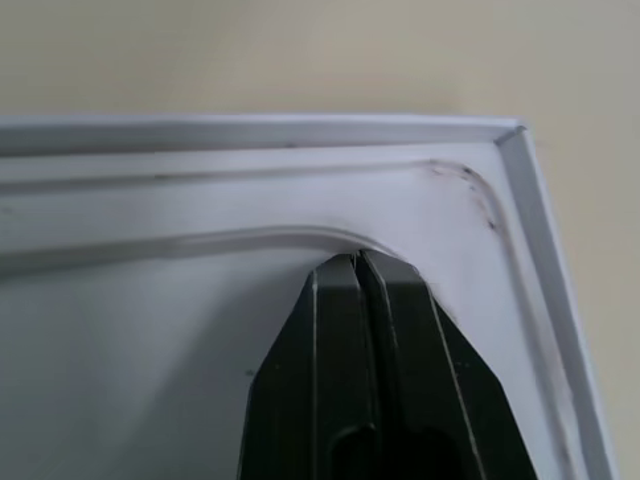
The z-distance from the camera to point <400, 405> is 0.06 metres.
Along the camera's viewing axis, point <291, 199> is 0.10 metres out.
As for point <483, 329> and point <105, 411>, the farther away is point <483, 329>.
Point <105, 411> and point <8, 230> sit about 0.03 metres from each other.
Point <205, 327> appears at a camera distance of 0.09 metres.
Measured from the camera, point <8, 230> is 0.08 metres away.
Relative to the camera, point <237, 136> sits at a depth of 0.09 metres.
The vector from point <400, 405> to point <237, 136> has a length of 0.06 metres.
